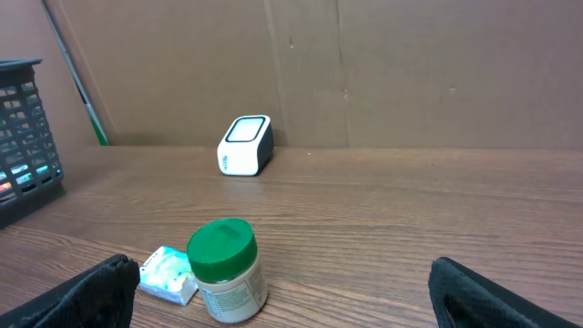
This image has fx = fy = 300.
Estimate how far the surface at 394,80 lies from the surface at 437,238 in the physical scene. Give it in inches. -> About 12.4in apart.
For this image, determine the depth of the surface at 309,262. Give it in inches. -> Around 13.9in.
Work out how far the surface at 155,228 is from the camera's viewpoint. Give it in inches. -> About 18.6in from the camera.
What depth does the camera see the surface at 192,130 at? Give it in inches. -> 32.0in from the camera.
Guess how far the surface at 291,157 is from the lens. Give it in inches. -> About 25.4in.
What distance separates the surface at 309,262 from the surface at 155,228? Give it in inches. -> It comes to 10.5in.
